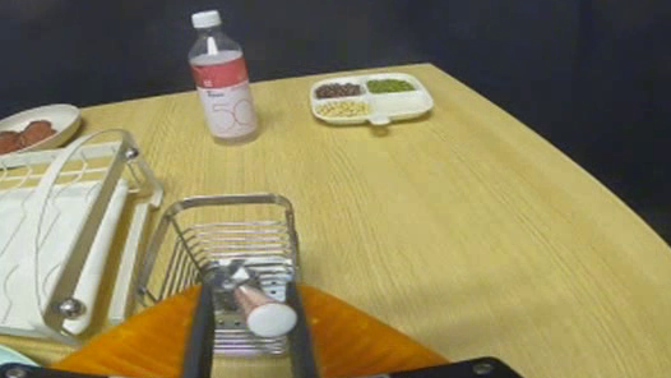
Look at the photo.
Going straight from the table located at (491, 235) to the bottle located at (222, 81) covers 32.9 cm.
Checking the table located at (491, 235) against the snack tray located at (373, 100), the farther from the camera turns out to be the snack tray.
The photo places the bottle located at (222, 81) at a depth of 43.3 cm.
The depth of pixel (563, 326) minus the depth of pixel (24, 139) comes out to -23.1 cm.
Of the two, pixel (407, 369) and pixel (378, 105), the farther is pixel (378, 105).
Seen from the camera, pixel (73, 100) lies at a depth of 63.0 cm.
